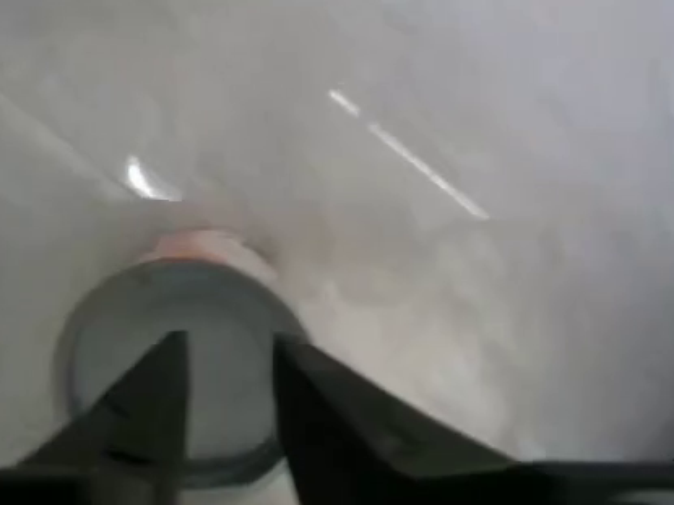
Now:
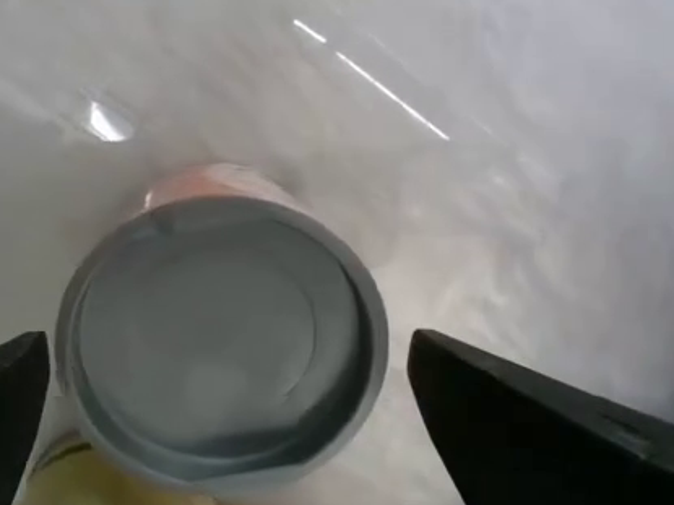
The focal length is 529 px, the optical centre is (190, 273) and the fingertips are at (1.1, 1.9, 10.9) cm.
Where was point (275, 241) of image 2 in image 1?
[238, 297]
